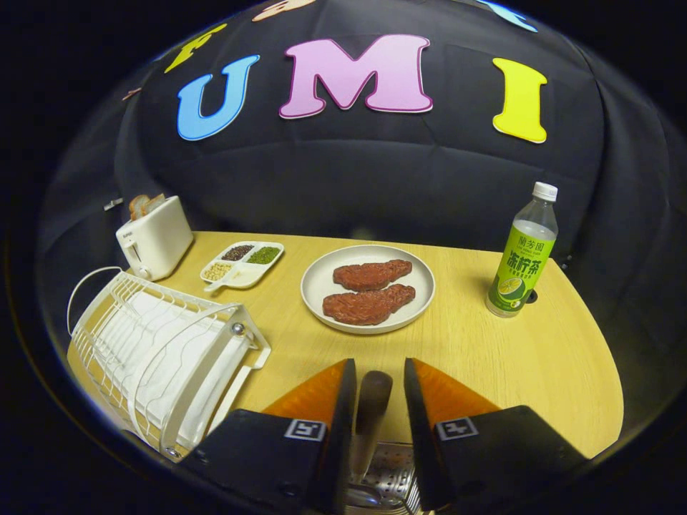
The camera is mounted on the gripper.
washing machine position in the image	No washing machine visible.
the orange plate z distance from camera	Orange plate not found.
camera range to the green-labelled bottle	21.4 cm.
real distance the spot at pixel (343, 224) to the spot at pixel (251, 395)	47.1 cm.
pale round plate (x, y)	(314, 280)
